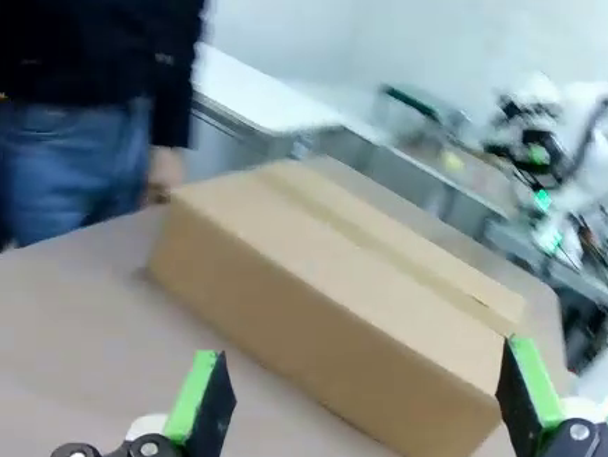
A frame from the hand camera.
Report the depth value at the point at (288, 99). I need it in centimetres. Around 137.4 cm.
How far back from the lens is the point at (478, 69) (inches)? Around 123.3 in.
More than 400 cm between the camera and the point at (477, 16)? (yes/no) No.
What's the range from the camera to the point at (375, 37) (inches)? Around 131.7 in.
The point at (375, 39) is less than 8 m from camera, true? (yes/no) Yes.
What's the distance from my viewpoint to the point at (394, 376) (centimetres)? Around 39.6 cm.
